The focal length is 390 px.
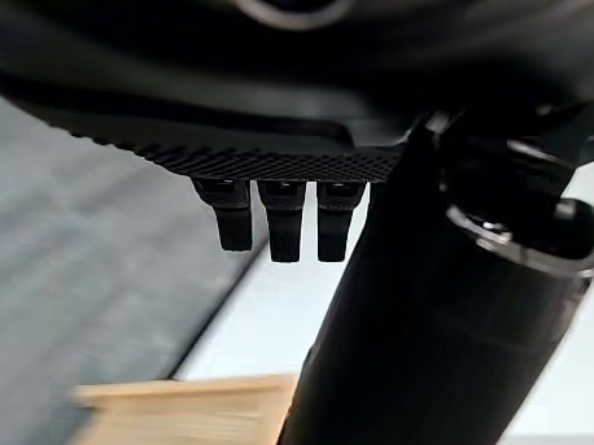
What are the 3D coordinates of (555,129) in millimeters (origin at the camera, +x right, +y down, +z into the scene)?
(41, -15, 61)

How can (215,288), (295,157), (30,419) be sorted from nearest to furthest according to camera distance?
(295,157) < (30,419) < (215,288)

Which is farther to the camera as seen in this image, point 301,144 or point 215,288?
point 215,288

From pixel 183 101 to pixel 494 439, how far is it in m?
0.081

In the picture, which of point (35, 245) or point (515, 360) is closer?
point (515, 360)

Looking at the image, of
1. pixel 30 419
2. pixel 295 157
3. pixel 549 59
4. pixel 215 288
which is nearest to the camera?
pixel 549 59

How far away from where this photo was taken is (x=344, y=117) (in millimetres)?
62

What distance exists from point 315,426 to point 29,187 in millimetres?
803

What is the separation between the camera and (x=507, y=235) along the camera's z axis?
0.059 m

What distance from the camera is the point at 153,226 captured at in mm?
958

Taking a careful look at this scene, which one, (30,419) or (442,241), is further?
(30,419)

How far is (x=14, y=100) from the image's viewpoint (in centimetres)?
6.1

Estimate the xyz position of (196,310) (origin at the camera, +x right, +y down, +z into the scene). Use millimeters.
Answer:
(-259, 229, 1015)

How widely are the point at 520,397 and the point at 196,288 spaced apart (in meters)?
1.026

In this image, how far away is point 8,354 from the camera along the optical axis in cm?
62.2

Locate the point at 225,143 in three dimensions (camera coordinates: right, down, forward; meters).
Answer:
(-0.013, -0.014, 0.071)

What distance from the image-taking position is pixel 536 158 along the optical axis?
6.1 cm

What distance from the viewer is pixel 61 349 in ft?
2.279

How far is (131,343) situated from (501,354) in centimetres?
88.1

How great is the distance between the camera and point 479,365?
0.204ft

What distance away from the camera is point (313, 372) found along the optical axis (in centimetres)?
8.1
